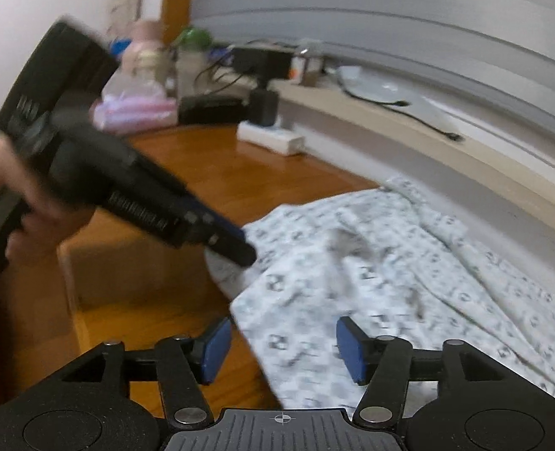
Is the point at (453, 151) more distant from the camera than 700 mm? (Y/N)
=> N
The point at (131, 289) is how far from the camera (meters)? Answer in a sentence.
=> Relative to the camera, the point at (131, 289) sits at a depth of 0.231 m.
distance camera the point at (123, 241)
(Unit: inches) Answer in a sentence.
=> In camera coordinates, the point at (123, 241) has a depth of 11.1 in.
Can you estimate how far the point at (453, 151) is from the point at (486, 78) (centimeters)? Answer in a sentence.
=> A straight line from the point at (486, 78) to the point at (453, 151) would be 15.6 cm long.
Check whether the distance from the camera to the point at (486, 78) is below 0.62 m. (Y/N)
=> Y
